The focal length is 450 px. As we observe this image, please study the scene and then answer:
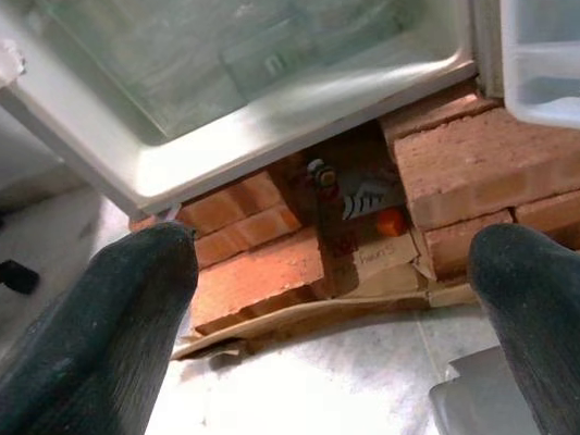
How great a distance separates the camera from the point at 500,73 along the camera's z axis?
422 mm

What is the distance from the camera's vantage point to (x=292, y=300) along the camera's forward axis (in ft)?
2.039

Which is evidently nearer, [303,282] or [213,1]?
[213,1]

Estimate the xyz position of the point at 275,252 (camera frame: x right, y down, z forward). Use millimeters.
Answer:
(-21, 52, 646)

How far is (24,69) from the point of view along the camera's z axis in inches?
16.59

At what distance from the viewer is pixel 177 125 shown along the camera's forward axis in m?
0.574

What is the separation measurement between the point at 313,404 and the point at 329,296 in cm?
14.5

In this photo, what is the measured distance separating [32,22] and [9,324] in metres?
0.678

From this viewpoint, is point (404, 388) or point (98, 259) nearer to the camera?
point (98, 259)

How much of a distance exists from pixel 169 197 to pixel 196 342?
0.204m

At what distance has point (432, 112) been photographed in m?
0.500

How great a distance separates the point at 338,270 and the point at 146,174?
30.1 cm

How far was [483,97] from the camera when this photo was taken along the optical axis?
0.479m

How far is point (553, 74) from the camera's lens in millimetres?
307

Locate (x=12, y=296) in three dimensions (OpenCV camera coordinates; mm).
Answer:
(-585, 167, 948)

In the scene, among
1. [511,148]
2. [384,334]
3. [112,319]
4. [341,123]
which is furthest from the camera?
[384,334]

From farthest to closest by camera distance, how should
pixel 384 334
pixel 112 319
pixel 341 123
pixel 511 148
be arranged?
pixel 384 334
pixel 341 123
pixel 511 148
pixel 112 319

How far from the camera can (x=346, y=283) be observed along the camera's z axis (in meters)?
0.642

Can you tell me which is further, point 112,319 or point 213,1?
point 213,1

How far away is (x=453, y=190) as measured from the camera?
17.48 inches

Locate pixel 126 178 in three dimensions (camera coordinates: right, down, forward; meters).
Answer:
(-0.193, -0.045, 0.529)

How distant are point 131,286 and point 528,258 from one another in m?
0.068

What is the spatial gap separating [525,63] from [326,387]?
0.449 m
